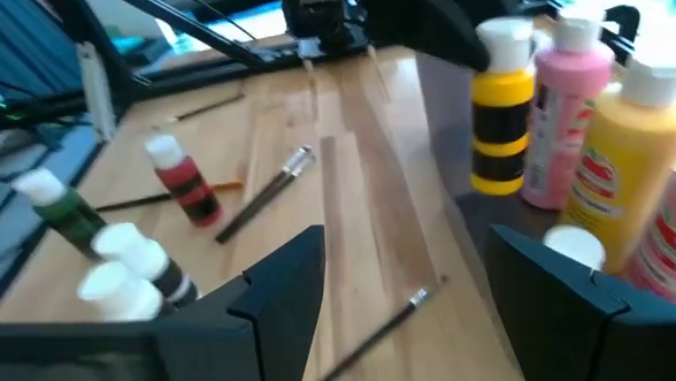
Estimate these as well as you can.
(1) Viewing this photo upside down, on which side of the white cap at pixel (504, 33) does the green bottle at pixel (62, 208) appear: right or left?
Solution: right
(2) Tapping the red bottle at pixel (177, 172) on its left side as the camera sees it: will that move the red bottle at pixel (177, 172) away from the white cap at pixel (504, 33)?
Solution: no
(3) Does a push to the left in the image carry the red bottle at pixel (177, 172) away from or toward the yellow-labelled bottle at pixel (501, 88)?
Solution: away from
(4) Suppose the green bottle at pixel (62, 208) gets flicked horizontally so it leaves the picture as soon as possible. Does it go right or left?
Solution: left
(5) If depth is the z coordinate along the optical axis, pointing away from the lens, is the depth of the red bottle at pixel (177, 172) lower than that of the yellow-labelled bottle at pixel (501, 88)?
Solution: no
